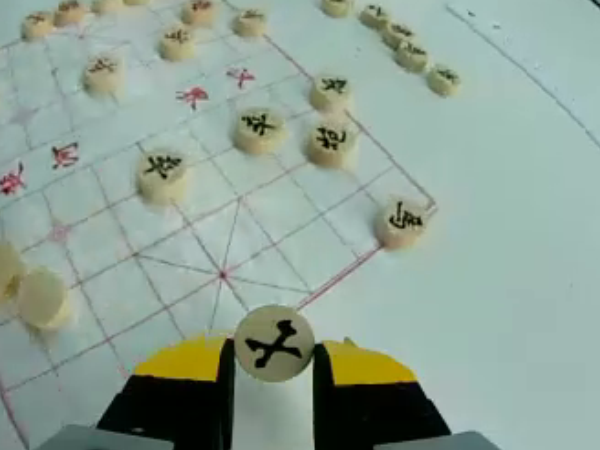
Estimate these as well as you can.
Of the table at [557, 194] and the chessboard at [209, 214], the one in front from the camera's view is the chessboard.
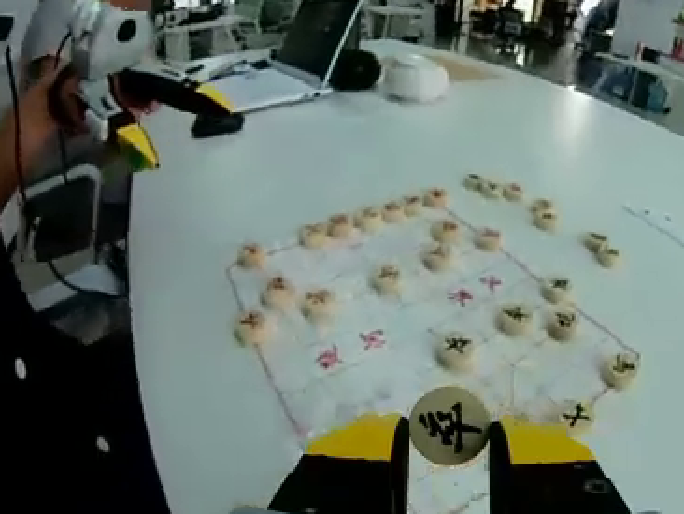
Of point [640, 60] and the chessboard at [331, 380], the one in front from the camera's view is the chessboard at [331, 380].
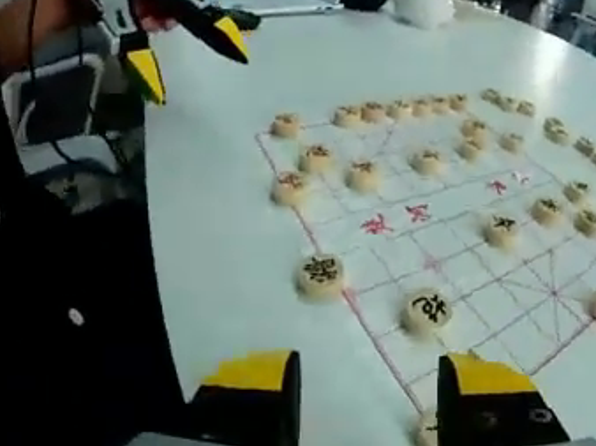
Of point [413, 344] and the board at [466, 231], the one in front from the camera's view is point [413, 344].
